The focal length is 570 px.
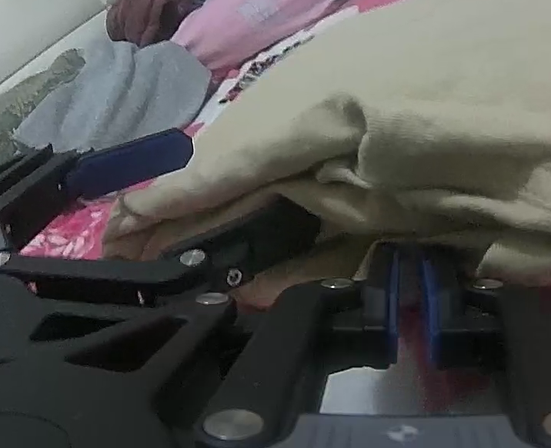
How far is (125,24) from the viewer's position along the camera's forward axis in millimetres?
1059

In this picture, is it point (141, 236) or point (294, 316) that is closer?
point (294, 316)

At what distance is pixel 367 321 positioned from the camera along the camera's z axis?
0.317 ft

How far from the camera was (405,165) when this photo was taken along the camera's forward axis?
12.6cm

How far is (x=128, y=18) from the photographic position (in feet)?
3.452

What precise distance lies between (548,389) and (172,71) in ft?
2.412

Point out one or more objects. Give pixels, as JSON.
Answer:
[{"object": "garment", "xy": [470, 80]}]

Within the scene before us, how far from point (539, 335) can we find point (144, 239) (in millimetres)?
178

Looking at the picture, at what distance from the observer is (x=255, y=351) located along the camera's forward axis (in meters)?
0.080

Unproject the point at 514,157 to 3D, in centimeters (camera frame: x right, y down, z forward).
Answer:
(4.9, -1.3, 11.2)

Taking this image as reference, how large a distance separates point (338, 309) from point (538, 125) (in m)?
0.059

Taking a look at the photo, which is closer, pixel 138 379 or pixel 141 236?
pixel 138 379

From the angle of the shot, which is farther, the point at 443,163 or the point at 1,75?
the point at 1,75

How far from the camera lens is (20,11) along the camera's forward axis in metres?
1.107

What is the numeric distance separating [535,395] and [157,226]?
181mm

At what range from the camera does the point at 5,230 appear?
19.8 centimetres

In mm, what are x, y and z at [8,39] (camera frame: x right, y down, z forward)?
(-582, -353, 1082)

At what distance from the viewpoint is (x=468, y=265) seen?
12.3 cm
